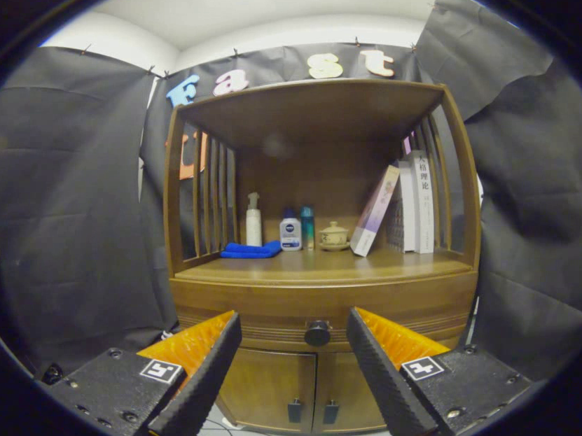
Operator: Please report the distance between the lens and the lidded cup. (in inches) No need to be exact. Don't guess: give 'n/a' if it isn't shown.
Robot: 24
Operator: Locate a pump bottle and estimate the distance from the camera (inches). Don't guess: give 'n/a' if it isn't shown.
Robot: (253,220), 28 in
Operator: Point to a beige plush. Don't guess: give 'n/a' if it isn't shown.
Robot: n/a
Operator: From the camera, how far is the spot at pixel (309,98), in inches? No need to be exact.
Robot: 17
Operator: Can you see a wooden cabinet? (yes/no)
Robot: yes
